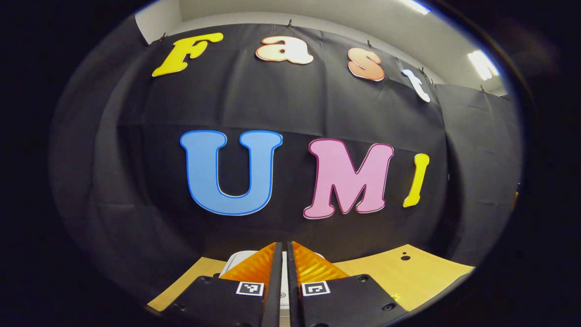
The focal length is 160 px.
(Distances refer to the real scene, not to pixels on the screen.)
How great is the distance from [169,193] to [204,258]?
40.6cm

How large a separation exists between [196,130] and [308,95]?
402mm

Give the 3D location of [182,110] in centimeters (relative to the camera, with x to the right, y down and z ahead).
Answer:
(-38.0, -21.5, 43.8)

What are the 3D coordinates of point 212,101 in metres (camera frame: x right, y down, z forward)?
(-0.262, -0.238, 0.456)

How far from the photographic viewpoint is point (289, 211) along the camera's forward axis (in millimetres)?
530

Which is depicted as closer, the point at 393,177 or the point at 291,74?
the point at 291,74

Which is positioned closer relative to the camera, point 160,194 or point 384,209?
point 160,194

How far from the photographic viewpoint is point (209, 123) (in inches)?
18.05

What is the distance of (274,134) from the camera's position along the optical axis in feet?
1.59

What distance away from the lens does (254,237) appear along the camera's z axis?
534mm

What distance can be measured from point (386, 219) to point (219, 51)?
3.625ft

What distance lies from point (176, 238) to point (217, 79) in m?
0.75

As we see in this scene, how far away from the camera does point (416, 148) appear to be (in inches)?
22.54

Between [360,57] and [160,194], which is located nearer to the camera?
[160,194]

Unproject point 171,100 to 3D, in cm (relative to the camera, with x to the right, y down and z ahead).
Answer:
(-44.0, -26.9, 42.5)

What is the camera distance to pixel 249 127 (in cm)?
47.8

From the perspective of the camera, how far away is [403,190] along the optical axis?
58.8cm

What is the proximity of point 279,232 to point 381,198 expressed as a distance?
1.443ft

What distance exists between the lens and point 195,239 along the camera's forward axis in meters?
0.51

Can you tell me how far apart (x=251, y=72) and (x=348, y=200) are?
2.099 feet

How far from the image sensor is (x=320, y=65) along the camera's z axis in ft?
1.70
